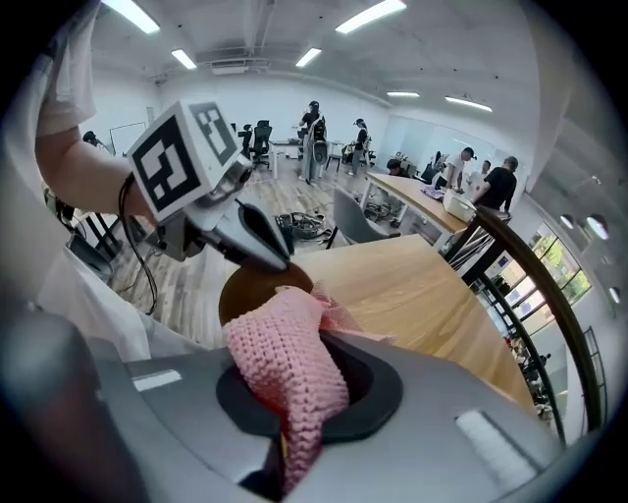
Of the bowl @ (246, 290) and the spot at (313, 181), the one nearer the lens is the bowl @ (246, 290).
